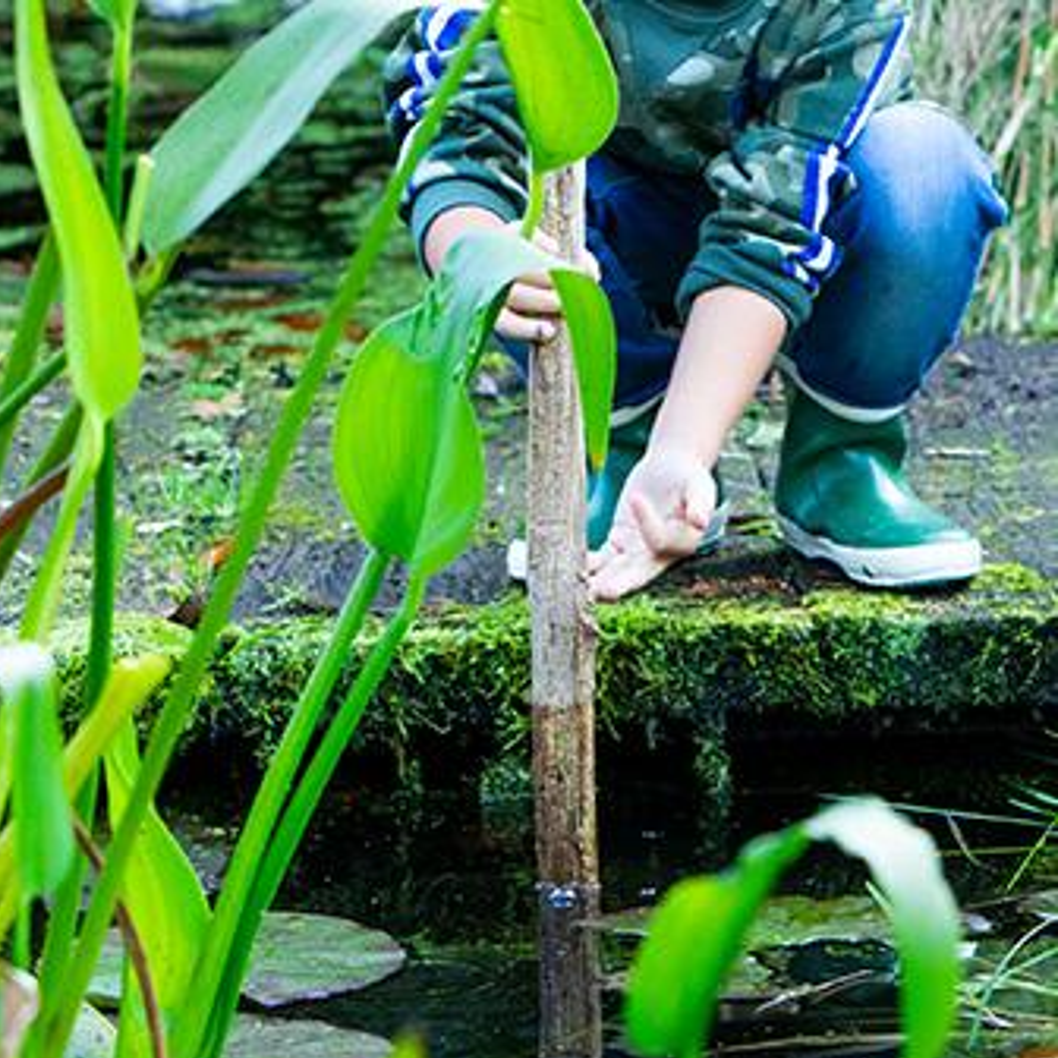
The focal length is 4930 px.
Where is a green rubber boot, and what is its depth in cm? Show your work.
Position in the image: (864, 502)
Opposite edges: (788, 429), (961, 580)
Apparent size = √((961 - 788)² + (580 - 429)²) = 230 px
True size ≈ 19.7 cm
Distance from the camera = focal length × true size / apparent size = 4930 × 19.7 / 230 = 422.3 cm
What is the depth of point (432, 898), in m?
3.98
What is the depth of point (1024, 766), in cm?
417.5
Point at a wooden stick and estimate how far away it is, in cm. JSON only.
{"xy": [558, 725], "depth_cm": 384.2}
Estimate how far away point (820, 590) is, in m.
4.21
